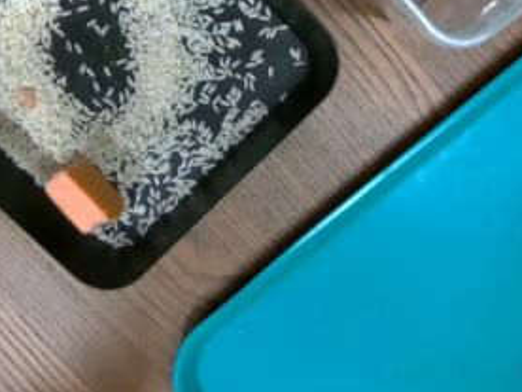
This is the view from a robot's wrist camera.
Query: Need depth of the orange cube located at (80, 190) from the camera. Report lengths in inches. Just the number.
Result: 12.7
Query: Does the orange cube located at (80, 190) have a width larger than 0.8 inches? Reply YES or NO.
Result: YES.
